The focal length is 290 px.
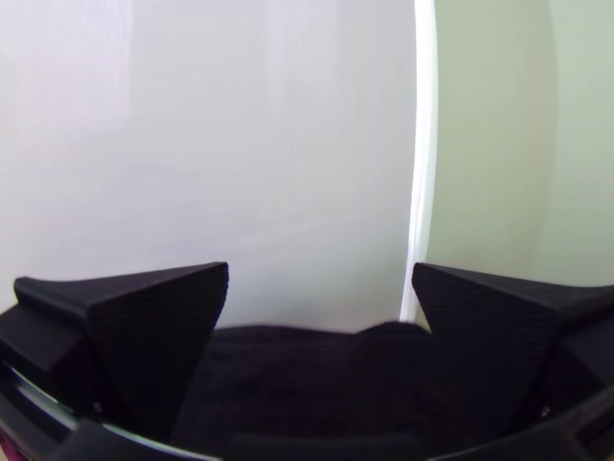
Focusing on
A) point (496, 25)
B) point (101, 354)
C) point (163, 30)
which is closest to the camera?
point (101, 354)

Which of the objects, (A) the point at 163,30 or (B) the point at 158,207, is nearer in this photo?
(A) the point at 163,30

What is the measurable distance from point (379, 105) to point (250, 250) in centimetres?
25.2

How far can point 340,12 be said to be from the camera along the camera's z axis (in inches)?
11.17

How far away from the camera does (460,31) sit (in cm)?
33.2

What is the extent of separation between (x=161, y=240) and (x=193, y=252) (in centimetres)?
3.8

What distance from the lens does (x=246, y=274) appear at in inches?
13.52

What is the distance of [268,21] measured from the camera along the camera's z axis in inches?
9.96

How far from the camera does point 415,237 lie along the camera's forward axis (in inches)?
18.46

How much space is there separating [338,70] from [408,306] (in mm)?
432

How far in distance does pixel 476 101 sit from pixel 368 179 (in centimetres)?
22.3

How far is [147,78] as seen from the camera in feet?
0.726

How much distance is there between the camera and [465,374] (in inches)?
2.77

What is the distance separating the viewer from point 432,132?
0.403 metres

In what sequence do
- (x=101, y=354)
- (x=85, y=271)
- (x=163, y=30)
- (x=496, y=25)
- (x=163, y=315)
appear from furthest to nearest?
1. (x=496, y=25)
2. (x=85, y=271)
3. (x=163, y=30)
4. (x=163, y=315)
5. (x=101, y=354)

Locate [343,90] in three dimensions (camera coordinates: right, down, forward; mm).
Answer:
(43, -170, 328)

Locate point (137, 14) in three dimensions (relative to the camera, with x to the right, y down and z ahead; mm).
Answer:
(-169, -197, 187)

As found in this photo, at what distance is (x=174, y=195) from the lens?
0.278 m

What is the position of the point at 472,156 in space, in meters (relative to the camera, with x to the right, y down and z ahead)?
(0.268, -0.114, 0.409)

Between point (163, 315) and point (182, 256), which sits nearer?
point (163, 315)

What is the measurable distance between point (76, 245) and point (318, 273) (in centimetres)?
30.6

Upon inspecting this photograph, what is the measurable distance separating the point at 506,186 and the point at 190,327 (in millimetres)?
514
